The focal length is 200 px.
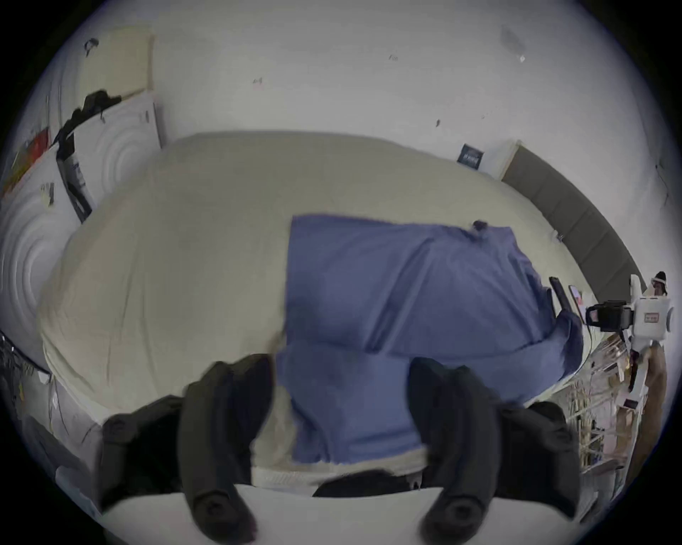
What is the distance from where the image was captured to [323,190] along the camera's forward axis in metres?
0.450

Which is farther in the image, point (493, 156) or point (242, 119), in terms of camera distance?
point (493, 156)

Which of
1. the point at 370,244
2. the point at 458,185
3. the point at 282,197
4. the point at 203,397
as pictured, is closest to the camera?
the point at 203,397

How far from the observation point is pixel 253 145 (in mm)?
626

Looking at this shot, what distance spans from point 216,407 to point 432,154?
1.343 meters

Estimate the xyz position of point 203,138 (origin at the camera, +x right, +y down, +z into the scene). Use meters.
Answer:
(-0.684, -0.670, 0.698)

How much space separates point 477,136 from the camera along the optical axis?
858 millimetres

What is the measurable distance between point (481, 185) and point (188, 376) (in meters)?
1.172

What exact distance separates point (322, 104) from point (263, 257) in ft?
3.127

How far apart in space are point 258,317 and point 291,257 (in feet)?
0.358

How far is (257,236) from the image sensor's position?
33.6 cm

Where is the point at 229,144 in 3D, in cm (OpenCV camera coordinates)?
(-45.8, -52.8, 63.2)

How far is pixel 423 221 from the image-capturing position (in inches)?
17.34

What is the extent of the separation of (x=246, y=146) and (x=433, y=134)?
98.5 centimetres

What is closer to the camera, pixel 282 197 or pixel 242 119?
pixel 282 197

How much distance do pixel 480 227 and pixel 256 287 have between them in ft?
1.688

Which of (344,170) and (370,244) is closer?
(370,244)

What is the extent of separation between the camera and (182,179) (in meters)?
0.433

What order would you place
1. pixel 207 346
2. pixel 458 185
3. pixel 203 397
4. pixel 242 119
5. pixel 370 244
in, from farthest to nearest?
pixel 242 119, pixel 458 185, pixel 370 244, pixel 207 346, pixel 203 397

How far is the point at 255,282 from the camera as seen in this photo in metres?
0.285

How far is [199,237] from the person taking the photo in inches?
12.47

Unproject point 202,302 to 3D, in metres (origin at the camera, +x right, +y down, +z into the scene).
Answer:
(-0.207, 0.043, 0.252)

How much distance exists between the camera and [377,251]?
1.088 feet
